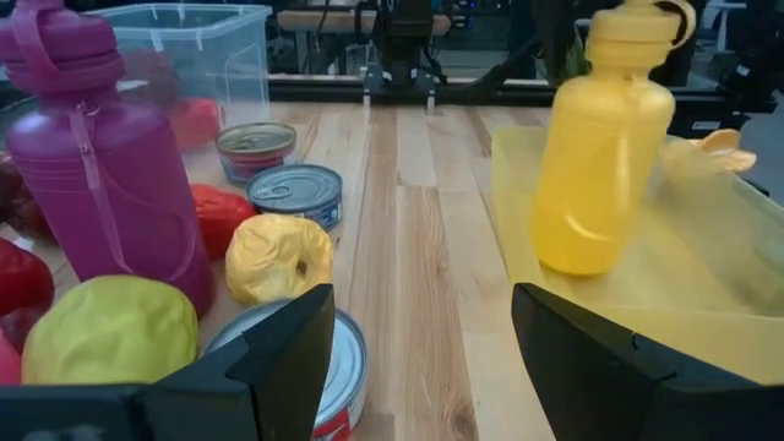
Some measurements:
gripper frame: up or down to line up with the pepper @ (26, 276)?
down

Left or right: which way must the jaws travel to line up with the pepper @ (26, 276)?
left

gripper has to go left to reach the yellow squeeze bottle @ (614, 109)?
no

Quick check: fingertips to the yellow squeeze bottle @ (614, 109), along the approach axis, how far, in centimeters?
14.7cm

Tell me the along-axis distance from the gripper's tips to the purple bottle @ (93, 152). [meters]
0.088m

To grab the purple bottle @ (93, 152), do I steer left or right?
left

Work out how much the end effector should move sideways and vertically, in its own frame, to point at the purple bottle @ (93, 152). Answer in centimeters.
left by 15.2cm / up by 2.4cm

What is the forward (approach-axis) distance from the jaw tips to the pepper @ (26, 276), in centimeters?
11.7cm

